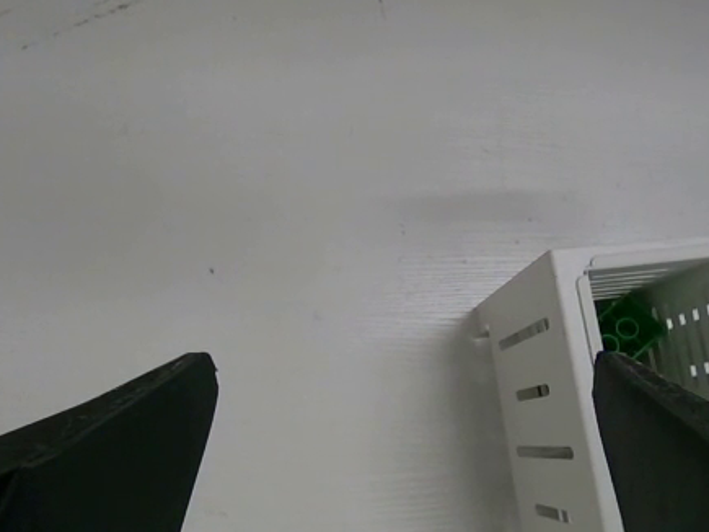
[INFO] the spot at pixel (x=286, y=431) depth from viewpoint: 386 mm.
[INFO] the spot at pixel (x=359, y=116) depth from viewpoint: 448 mm.
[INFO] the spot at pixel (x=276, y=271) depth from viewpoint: 413 mm.
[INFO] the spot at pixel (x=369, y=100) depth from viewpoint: 452 mm.
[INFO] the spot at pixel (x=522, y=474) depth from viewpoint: 352 mm.
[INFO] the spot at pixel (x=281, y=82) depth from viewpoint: 450 mm.
